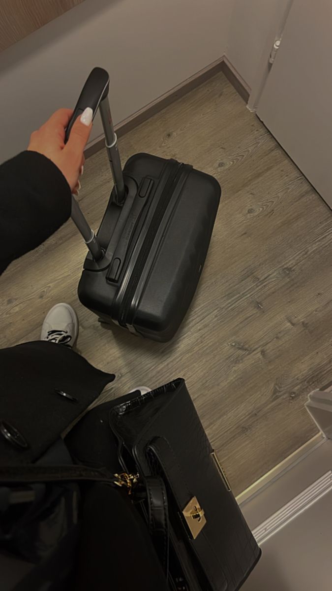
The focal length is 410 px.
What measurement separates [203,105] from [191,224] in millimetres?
688

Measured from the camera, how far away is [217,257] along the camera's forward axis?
4.38 ft

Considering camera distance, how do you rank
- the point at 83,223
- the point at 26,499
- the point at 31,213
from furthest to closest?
the point at 83,223, the point at 31,213, the point at 26,499

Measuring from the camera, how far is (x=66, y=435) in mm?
871

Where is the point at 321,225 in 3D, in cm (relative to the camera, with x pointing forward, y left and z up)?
(136, -52, 23)

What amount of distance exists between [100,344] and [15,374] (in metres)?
0.56

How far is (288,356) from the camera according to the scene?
127 centimetres

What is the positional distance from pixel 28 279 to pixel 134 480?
86 centimetres

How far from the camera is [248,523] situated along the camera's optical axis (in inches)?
41.9

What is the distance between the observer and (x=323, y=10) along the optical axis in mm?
938

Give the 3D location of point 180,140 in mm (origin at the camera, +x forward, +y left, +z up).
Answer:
(1412, -51, 539)

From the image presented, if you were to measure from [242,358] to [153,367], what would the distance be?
28 centimetres

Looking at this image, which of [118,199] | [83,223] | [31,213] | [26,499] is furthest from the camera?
[118,199]

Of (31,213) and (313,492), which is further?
(313,492)

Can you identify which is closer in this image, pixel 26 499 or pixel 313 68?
pixel 26 499

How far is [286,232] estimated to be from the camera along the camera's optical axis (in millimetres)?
1354

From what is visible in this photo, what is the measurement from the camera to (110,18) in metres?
0.97

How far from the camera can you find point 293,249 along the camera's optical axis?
1.34m

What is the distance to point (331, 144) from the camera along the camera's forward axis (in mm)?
1158

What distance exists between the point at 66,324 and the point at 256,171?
0.81 metres

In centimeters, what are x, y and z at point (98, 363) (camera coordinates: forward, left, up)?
(126, 21, -21)

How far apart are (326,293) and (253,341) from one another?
11.3 inches

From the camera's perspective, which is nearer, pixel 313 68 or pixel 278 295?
pixel 313 68
